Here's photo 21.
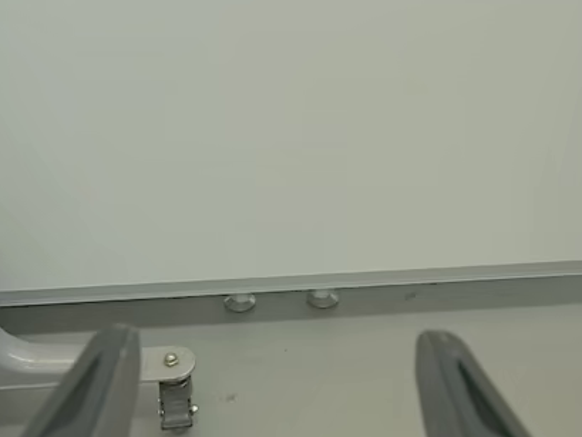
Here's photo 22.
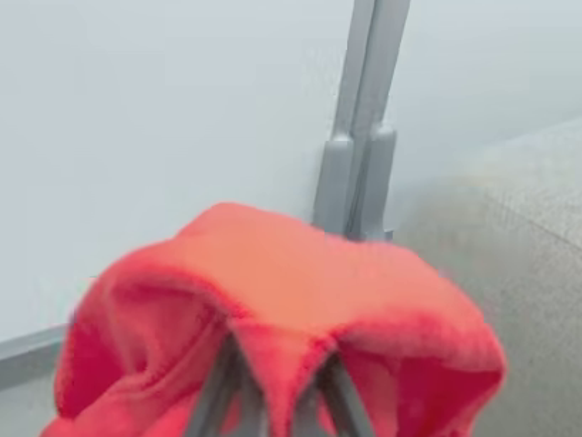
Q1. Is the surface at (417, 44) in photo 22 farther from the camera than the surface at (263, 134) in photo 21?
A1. Yes.

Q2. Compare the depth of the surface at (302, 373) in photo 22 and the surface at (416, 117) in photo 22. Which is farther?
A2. The surface at (416, 117) in photo 22.

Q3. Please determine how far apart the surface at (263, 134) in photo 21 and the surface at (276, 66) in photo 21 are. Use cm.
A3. 6.5 centimeters.

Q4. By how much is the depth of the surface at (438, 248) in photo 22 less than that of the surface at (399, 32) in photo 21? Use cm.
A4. 11.1 centimeters.

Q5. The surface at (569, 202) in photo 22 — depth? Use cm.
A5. 48.7 centimeters.

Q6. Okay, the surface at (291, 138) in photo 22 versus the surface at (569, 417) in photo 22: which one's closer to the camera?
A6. The surface at (569, 417) in photo 22.

